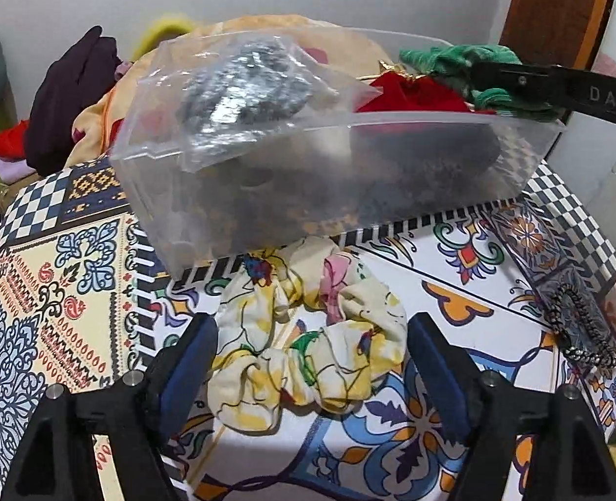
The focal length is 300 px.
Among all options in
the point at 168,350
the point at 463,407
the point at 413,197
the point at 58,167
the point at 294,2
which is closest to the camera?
the point at 463,407

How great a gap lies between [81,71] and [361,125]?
801 millimetres

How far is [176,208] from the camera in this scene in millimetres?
109

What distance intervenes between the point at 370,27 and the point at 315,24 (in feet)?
3.305

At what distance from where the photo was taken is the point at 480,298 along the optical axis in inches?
5.71

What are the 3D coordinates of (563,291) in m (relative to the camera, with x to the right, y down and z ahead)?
(0.170, 0.029, 0.147)

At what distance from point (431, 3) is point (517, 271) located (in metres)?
1.968

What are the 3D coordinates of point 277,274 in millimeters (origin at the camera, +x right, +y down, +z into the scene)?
(-14, 11, 140)

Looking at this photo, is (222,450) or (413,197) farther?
(413,197)

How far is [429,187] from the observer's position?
0.502 ft

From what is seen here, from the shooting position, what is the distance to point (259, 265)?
14.3 cm

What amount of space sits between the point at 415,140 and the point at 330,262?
0.221 feet

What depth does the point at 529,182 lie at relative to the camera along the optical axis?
0.706 ft

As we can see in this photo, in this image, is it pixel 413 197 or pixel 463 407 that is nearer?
pixel 463 407

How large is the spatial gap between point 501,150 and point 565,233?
120mm

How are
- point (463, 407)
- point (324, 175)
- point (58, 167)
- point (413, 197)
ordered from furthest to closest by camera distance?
point (58, 167) → point (413, 197) → point (324, 175) → point (463, 407)

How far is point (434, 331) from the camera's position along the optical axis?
96mm

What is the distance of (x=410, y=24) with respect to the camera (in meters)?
1.367

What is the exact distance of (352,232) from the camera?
0.168 metres

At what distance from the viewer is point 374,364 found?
0.349 feet

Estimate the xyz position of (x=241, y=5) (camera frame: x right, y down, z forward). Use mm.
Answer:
(-321, -1148, 1049)

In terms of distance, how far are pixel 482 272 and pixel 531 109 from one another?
0.101 m

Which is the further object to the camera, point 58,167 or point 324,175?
point 58,167
